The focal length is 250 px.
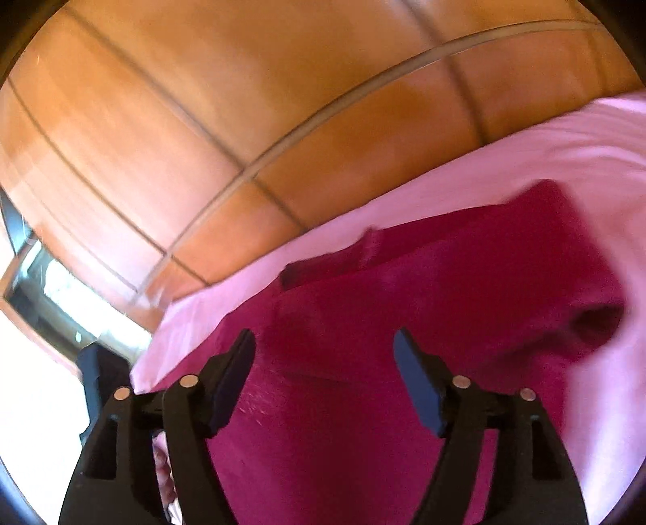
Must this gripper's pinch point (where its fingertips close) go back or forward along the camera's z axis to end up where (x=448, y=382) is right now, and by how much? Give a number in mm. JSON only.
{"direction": "back", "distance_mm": 57}

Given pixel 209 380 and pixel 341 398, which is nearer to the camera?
pixel 209 380

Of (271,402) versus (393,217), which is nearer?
(271,402)

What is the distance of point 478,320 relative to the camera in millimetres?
140

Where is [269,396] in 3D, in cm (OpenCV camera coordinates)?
(-5.3, 12.7, 21.9)

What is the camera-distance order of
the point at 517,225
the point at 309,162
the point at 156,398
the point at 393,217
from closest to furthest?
1. the point at 156,398
2. the point at 517,225
3. the point at 393,217
4. the point at 309,162

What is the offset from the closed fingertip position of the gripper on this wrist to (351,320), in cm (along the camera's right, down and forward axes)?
(2.4, 0.9, 8.4)

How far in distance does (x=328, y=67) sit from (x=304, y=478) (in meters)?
0.45

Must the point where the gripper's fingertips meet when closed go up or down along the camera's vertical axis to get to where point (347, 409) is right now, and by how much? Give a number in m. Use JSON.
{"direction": "down", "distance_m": 0.069}

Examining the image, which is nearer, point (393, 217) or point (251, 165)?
point (393, 217)

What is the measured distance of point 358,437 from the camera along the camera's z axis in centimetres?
14.4

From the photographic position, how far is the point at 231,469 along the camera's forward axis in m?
0.18

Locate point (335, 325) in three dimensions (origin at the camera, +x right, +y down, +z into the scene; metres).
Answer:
(0.011, 0.052, 0.221)

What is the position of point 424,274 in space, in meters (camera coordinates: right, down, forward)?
(0.083, 0.005, 0.190)

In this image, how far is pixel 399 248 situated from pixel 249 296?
296 mm

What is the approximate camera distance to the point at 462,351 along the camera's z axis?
13.5cm

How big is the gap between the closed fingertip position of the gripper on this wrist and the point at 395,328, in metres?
0.08

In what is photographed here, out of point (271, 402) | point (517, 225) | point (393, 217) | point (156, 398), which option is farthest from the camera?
point (393, 217)

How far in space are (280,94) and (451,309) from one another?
348 millimetres

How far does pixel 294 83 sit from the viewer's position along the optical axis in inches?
10.96

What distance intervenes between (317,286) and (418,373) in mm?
192

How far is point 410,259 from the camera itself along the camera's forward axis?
0.681 feet

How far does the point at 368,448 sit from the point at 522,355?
0.385 feet

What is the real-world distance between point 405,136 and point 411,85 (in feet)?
0.28

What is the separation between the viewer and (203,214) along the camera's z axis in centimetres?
47.5

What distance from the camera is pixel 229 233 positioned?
509 mm

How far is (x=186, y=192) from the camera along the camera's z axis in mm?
430
